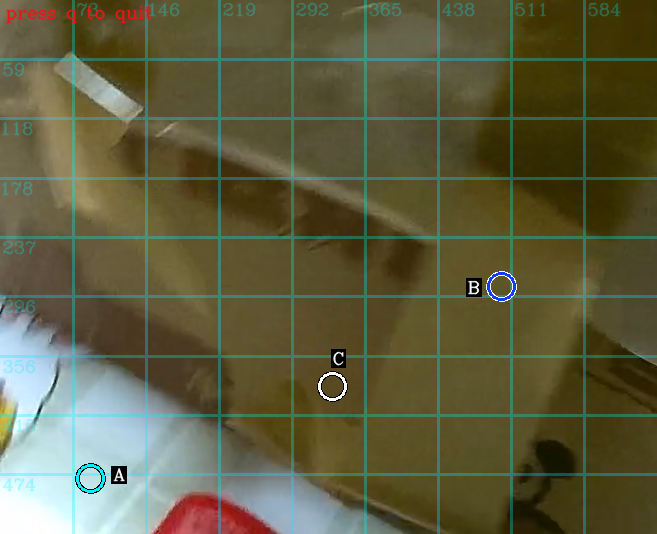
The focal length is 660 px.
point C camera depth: 174 mm
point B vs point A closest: point B
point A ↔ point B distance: 150 mm
